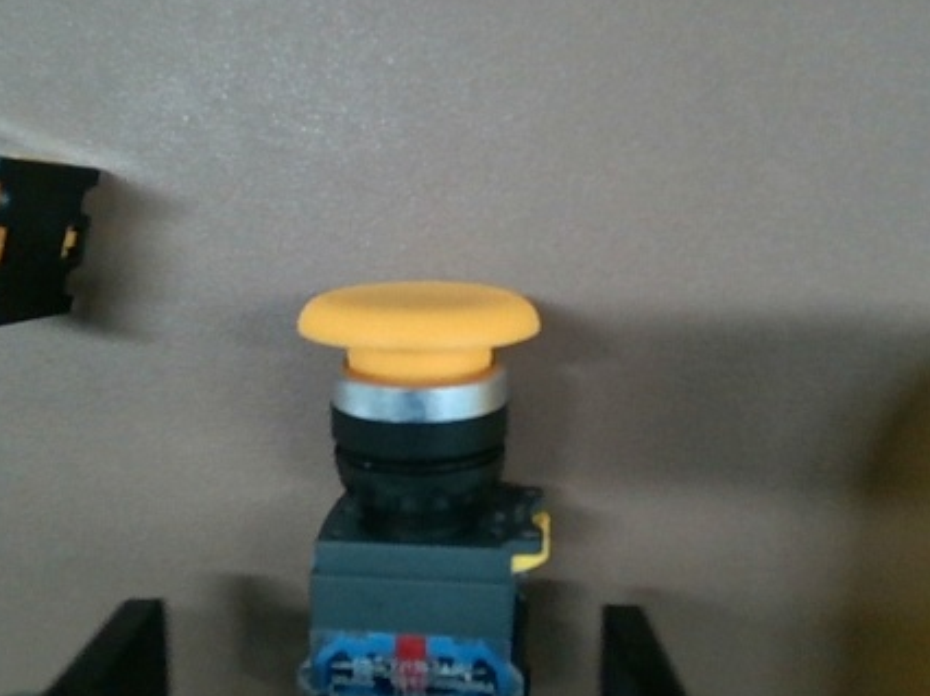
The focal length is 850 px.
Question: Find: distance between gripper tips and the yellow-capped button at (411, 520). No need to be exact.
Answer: roughly 4 cm

